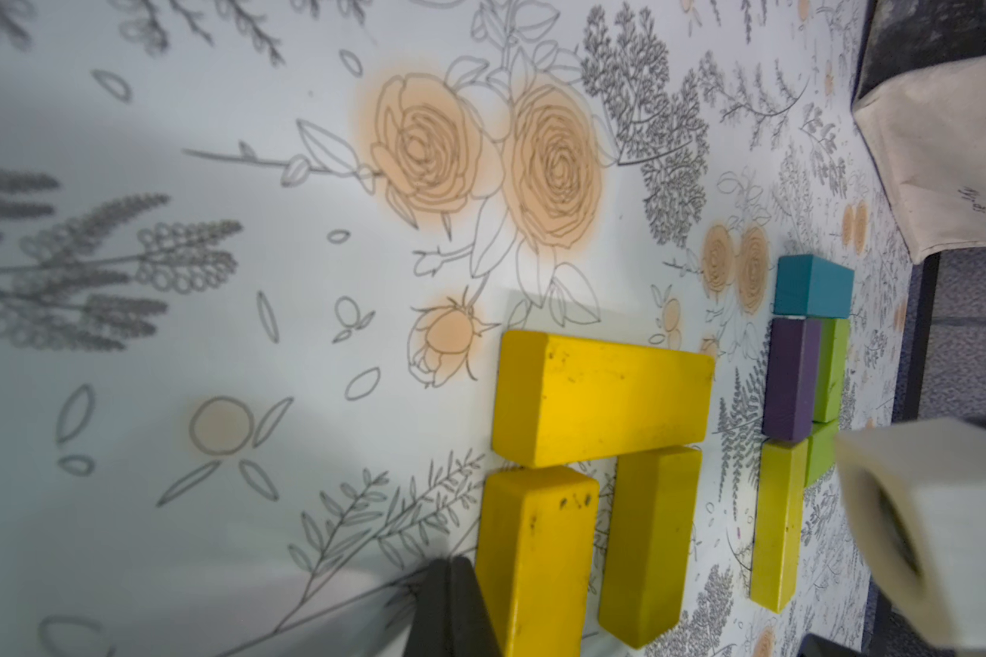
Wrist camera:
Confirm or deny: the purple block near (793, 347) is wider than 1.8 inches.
no
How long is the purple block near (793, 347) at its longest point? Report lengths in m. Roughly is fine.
I'd put the purple block near (793, 347) at 0.06 metres.
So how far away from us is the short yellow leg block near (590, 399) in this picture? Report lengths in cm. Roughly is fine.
10 centimetres, roughly.
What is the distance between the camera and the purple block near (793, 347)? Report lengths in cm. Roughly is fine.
Looks like 21 centimetres.
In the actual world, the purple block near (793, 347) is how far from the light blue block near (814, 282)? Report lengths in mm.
Somewhere around 32 millimetres.
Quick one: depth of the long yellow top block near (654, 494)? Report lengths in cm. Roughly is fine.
Somewhere near 13 centimetres.
